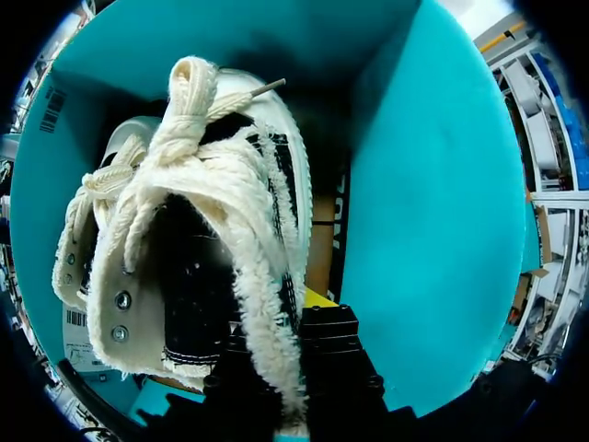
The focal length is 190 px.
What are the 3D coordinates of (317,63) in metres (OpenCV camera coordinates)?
(0.018, -0.131, 0.125)

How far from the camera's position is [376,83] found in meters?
0.10

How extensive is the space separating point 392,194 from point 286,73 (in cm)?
14.2

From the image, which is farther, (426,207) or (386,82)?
(386,82)

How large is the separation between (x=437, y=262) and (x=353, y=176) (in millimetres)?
93

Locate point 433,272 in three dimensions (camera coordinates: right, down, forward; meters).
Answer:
(0.060, 0.023, 0.066)

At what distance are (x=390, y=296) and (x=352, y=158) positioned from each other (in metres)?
0.10

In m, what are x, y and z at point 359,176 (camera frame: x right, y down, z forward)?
(0.046, -0.031, 0.133)

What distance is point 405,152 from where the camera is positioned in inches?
3.38

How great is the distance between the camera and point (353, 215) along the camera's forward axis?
139 mm

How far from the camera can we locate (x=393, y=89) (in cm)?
8.8

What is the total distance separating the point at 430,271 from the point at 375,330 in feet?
0.18

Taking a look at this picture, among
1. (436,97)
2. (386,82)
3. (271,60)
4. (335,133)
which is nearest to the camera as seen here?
(436,97)

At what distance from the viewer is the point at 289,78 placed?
0.491ft

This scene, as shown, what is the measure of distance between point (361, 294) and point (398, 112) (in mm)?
117

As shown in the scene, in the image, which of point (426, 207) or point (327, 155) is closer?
point (426, 207)

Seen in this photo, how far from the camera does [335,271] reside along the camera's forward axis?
160 millimetres

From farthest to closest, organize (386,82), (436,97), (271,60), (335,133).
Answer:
(335,133) → (271,60) → (386,82) → (436,97)

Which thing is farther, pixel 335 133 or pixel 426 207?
pixel 335 133

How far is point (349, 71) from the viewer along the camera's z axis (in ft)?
0.42

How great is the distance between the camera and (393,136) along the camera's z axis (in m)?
0.09

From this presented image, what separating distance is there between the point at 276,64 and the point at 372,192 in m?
0.14

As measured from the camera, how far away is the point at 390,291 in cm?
9.3
